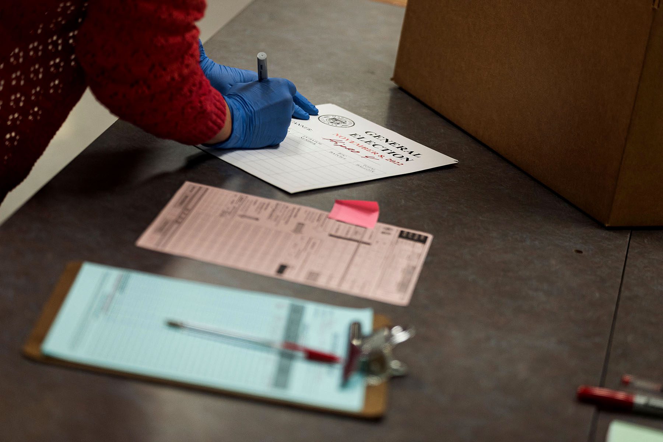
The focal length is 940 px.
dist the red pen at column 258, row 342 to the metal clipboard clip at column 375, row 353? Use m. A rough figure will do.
0.10 m
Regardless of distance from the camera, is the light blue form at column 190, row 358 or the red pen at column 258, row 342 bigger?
the light blue form
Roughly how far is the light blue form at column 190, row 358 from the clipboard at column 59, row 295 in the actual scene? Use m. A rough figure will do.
0.14 m
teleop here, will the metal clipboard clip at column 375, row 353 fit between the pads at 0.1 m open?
yep
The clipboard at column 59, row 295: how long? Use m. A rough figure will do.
0.30 m
